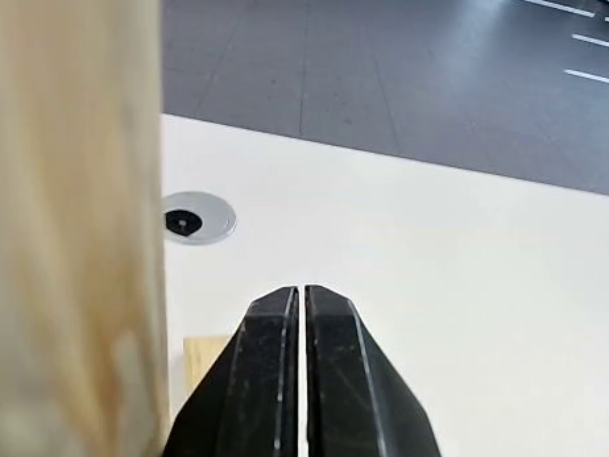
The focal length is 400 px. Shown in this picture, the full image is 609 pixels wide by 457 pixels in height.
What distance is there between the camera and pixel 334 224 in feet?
1.056

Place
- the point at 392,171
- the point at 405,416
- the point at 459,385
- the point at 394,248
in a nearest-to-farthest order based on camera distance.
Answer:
the point at 405,416 → the point at 459,385 → the point at 394,248 → the point at 392,171

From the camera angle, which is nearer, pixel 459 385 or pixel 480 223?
pixel 459 385

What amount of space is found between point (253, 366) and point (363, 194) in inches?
12.06

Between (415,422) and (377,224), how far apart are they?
278 mm

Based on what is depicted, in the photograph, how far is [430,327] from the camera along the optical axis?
259 millimetres

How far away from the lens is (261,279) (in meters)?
0.265

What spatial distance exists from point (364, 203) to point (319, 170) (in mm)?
56

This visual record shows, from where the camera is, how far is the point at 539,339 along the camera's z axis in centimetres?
26.6

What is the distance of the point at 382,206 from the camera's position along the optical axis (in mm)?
352

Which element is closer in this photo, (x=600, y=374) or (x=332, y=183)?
(x=600, y=374)

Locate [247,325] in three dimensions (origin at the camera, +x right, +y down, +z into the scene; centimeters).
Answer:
(-1.1, 1.8, 7.4)

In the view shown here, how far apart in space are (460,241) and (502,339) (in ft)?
0.314

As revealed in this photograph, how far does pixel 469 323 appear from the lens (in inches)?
10.49

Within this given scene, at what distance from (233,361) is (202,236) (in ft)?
0.752

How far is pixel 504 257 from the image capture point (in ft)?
1.070

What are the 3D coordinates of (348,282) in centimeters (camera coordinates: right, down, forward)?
(3.1, 3.8, 27.7)

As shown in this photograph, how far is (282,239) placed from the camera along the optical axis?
0.978 feet

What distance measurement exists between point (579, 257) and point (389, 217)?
0.168 metres

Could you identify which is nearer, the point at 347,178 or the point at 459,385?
the point at 459,385

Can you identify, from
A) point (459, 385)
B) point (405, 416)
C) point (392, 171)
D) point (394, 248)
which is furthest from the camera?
point (392, 171)

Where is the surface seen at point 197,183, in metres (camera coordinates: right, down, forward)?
(-0.087, -0.036, 0.331)

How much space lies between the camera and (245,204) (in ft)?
1.057
